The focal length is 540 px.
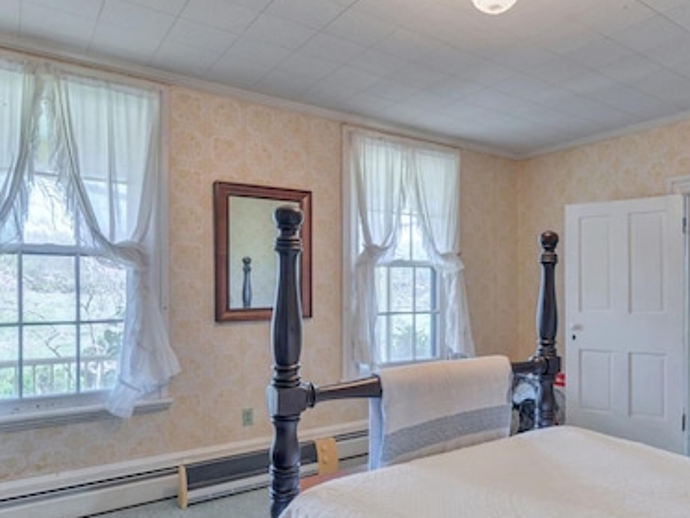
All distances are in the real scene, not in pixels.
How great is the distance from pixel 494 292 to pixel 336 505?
3.62 metres

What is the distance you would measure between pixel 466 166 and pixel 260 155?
184 cm

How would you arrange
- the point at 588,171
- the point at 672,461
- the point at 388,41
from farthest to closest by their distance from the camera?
the point at 588,171
the point at 388,41
the point at 672,461

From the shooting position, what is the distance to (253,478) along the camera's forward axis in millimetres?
3451

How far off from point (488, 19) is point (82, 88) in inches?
86.9

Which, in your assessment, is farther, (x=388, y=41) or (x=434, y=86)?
(x=434, y=86)

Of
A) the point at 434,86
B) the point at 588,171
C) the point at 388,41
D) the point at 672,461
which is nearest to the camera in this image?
the point at 672,461

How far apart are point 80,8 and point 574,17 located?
2237 millimetres

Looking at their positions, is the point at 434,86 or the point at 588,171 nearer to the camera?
the point at 434,86

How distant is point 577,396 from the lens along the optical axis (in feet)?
13.0

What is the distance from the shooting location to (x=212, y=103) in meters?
3.65

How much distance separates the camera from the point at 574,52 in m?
2.76

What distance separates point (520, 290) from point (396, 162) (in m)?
1.76

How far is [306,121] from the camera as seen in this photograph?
3.96m

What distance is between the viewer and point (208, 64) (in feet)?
10.9

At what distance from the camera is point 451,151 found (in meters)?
4.50

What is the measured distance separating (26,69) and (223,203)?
1.14 metres

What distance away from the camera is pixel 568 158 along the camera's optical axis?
446 cm

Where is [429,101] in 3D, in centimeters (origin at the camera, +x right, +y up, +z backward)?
(59, 106, -365)

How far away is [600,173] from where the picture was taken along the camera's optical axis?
4.17 metres

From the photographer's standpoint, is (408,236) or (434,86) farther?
(408,236)

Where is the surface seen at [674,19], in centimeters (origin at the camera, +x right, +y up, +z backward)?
(153, 112, -234)

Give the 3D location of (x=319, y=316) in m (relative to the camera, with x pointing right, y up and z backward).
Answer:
(-0.15, -0.42, -3.92)
